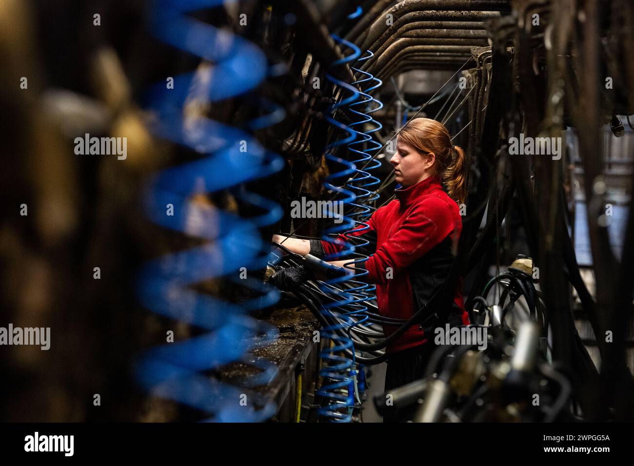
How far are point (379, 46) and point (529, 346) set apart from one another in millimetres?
3765

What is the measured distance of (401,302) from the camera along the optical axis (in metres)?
3.20

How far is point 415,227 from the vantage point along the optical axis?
299cm

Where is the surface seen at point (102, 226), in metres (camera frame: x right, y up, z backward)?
(-0.53, 0.02, -1.27)

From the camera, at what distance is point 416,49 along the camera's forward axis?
5.48 metres

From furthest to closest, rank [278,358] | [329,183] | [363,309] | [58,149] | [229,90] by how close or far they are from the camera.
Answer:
1. [329,183]
2. [363,309]
3. [278,358]
4. [229,90]
5. [58,149]

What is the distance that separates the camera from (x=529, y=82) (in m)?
1.89

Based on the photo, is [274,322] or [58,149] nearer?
[58,149]

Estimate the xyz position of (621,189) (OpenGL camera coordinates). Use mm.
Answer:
(6568, 931, -10938)

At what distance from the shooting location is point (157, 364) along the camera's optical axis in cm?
147

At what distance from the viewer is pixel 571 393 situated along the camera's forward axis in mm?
1831

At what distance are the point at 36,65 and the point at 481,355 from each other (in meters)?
1.51

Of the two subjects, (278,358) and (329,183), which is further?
(329,183)

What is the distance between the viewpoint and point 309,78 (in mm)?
2717

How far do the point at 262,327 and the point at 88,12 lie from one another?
7.93 feet

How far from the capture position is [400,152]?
3.23m

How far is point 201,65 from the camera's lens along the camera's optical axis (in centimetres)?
148

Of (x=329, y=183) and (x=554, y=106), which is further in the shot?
(x=329, y=183)

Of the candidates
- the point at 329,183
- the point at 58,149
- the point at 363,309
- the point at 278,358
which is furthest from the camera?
the point at 329,183

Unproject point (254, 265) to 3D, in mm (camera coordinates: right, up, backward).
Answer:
(-363, -191, -2941)

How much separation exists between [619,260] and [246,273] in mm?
1723

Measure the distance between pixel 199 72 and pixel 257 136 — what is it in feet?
1.75

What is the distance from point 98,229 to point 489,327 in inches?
68.8
